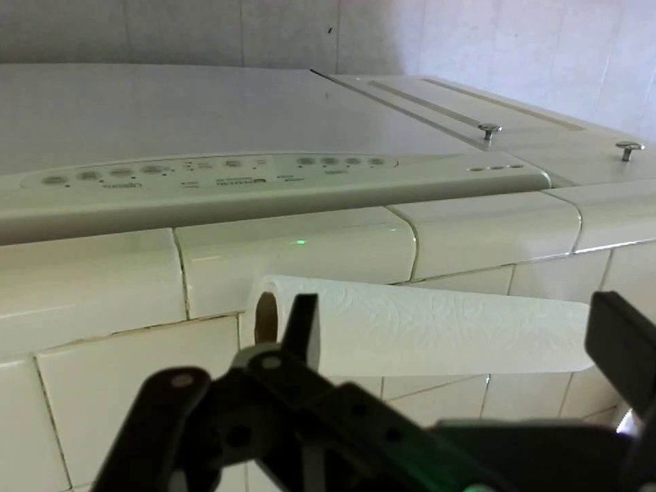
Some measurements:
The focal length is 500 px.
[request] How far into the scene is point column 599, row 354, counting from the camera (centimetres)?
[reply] 14.7cm
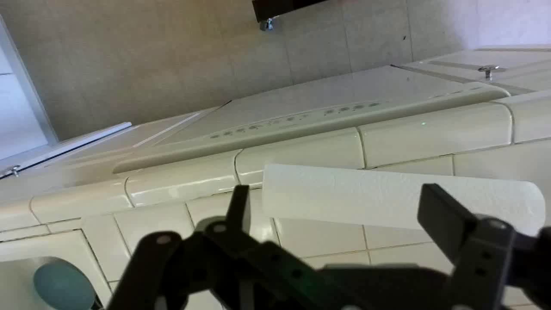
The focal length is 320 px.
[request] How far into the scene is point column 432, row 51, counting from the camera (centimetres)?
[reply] 117.3cm
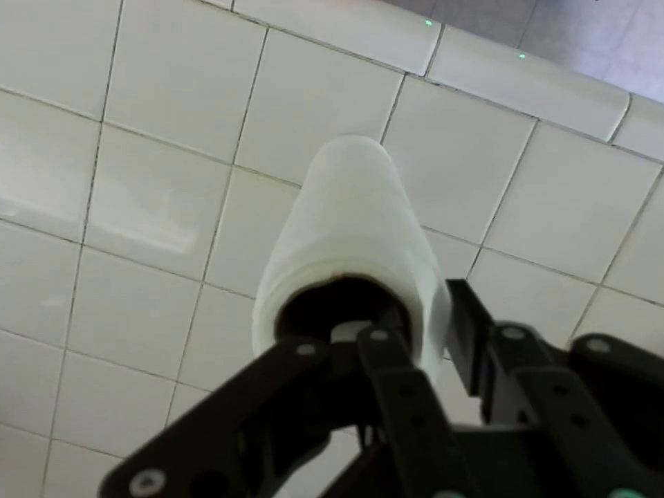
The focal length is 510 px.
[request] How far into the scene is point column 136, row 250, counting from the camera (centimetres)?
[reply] 45.8cm
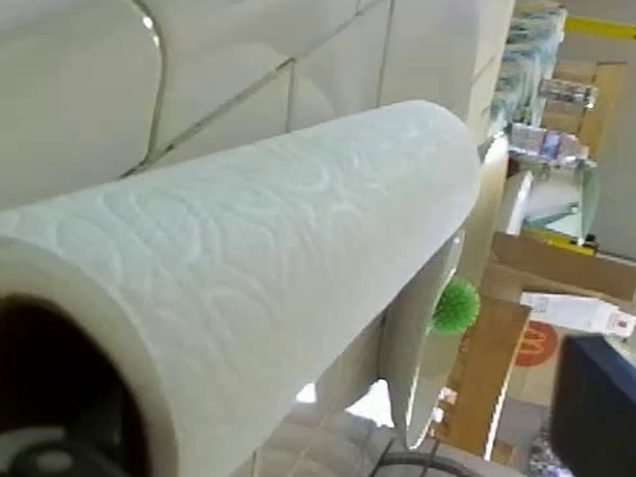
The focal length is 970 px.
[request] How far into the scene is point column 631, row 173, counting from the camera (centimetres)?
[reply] 394.6cm
